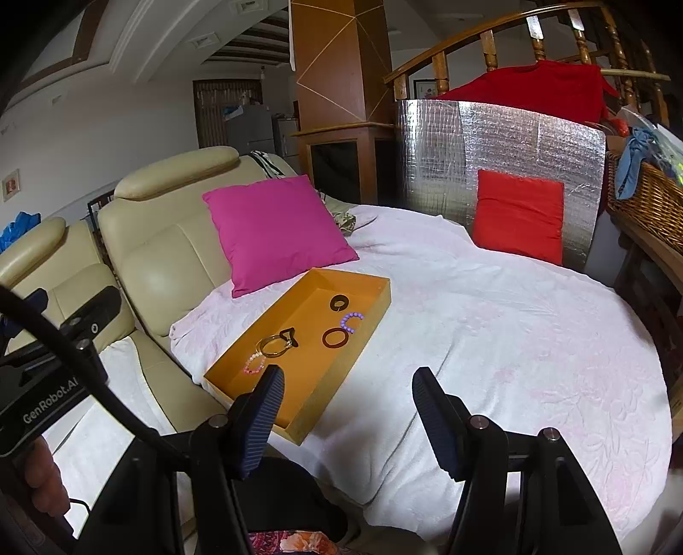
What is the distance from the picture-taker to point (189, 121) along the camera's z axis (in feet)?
10.305

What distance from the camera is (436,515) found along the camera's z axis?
0.232 m

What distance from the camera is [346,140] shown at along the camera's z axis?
3.417 ft

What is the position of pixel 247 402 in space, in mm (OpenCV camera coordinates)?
(-37, 38, 88)

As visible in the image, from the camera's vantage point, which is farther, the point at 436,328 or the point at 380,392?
the point at 436,328

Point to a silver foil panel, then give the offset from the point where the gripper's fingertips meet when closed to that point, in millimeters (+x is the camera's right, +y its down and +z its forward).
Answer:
(490, 141), offset (637, -736, 741)

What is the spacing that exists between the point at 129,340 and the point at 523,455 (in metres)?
0.883

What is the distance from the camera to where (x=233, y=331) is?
0.573m

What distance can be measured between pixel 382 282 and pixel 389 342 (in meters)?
0.136

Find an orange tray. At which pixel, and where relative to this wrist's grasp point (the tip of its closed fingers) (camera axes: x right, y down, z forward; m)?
(307, 294), offset (-0.092, -0.051, 0.503)

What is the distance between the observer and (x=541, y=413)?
301 millimetres

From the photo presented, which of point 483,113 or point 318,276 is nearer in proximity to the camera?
point 318,276

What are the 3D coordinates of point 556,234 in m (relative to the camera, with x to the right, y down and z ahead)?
(0.839, -0.262, 0.775)

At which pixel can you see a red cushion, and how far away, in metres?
[519,213], 0.848 metres

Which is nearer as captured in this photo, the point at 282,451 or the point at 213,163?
the point at 282,451

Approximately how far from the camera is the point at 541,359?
15.28 inches

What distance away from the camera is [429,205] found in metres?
1.229

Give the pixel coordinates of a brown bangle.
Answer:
[335, 337]

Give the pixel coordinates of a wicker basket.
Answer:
(648, 201)

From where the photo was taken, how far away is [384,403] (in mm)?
380

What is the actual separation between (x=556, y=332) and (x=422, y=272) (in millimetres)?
395

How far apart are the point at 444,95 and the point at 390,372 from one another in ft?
3.921
